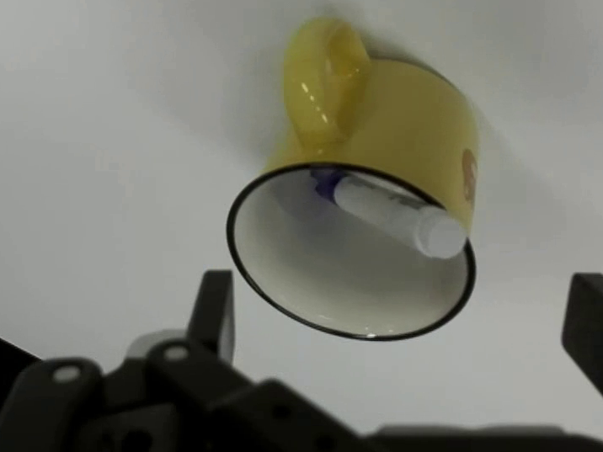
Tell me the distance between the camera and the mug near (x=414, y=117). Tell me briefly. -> I'd estimate 9.2 in.
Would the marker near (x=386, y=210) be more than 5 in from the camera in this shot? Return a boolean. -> True
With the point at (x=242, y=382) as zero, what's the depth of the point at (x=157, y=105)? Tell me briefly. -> I'd say 8.6 in.
